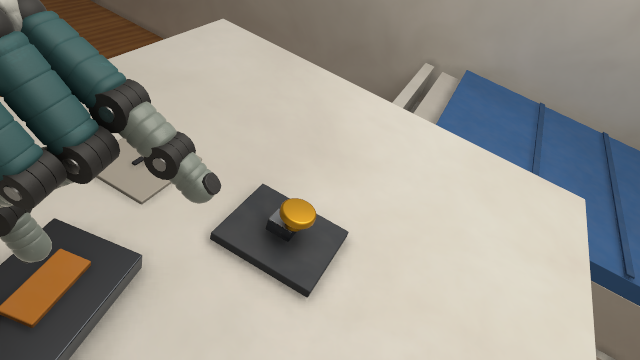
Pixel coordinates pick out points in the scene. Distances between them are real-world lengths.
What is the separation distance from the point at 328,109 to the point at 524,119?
1255mm

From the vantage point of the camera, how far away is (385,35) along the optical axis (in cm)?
235.1

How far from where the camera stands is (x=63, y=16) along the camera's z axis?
283.3 centimetres

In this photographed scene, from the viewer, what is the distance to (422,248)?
2.427 feet

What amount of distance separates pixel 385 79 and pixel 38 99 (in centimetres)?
242.6

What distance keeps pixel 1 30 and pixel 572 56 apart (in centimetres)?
232.7

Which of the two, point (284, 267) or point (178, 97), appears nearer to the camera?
point (284, 267)

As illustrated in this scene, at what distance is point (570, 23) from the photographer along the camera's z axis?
1.978 meters

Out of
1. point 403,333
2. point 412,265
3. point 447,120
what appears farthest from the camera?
point 447,120

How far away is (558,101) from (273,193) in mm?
1928

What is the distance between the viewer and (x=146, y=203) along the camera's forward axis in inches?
25.33

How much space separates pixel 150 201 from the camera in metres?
0.648

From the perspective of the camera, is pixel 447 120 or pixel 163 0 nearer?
pixel 447 120

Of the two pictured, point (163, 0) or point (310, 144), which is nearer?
point (310, 144)

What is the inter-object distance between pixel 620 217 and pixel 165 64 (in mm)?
1480

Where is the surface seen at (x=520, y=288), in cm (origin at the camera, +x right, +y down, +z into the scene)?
(32.9, 17.8, 73.5)

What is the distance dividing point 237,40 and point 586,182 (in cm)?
133.6

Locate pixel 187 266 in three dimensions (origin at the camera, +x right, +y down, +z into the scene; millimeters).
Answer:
(-173, 113, 584)

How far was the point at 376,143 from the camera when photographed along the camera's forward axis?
943 mm

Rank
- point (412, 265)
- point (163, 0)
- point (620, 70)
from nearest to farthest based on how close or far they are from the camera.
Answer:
point (412, 265) < point (620, 70) < point (163, 0)

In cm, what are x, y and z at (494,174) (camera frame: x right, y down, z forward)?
(38.4, -1.2, 98.7)

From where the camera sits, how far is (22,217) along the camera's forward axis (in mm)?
214

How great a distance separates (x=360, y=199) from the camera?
789 millimetres
